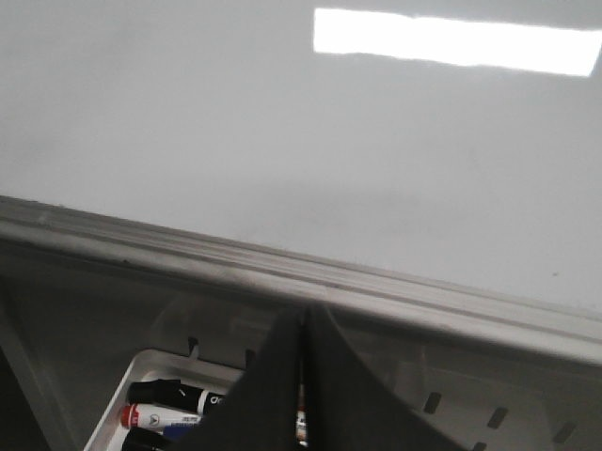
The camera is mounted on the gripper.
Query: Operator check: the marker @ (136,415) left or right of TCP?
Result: left
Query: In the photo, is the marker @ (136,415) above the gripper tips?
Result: no
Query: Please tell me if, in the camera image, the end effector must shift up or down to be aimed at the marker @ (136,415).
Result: down
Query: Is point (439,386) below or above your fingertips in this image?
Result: below
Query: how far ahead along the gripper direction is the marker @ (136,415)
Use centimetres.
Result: 13.4 cm
